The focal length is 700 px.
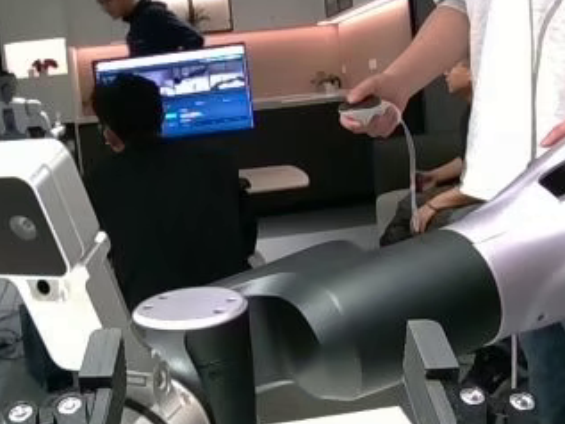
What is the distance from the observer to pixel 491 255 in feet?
1.443

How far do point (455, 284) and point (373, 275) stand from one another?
4.8 cm

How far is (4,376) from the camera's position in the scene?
309.5 cm

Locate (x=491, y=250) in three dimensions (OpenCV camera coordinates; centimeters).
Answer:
(12.7, 2.3, 44.2)

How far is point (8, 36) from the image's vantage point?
19.914 ft

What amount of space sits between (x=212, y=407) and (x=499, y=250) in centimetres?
20.0

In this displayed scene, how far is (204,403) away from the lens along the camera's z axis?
35.4 centimetres

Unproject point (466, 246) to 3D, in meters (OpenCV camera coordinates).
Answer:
(0.112, 0.021, 0.444)

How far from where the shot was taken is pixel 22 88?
239.83 inches

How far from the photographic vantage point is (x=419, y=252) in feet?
1.468

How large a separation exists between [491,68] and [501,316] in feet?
2.028

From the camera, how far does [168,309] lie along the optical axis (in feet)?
1.272

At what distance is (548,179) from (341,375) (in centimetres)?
19.7

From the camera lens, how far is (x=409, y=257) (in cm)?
44.3

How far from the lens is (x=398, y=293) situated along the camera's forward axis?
1.384 feet

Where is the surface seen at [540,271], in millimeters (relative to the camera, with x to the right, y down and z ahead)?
(157, 35, 443)

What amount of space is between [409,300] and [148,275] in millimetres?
1419
